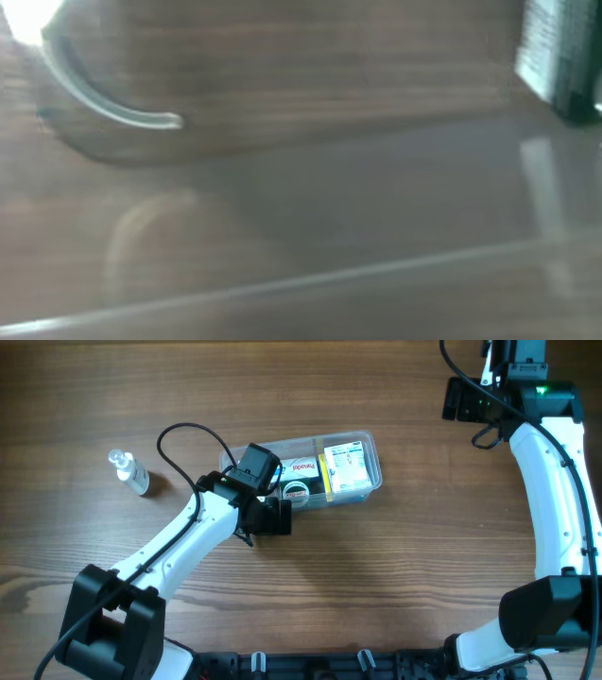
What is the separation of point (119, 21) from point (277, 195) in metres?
0.05

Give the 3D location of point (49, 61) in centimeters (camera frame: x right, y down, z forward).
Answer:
(-5.0, -2.1, 13.6)

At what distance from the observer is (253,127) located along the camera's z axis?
13.9 cm

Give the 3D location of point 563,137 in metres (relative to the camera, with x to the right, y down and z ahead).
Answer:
(0.058, -0.007, 0.141)

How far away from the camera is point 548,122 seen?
14.0cm

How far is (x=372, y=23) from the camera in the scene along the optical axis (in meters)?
0.14

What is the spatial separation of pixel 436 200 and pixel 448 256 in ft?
0.05

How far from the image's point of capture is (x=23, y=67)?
0.446ft

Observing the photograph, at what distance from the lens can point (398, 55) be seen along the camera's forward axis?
0.446ft

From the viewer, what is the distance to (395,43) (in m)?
0.14

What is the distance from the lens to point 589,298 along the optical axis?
0.493 ft

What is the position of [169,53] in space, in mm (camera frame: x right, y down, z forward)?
(-26, -23, 136)

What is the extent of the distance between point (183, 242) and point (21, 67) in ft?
0.16

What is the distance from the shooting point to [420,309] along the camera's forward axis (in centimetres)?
15.0

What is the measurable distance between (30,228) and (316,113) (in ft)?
0.21

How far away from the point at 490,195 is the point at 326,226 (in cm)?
3.8

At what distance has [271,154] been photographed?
141mm

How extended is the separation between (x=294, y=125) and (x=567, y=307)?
7.9 cm
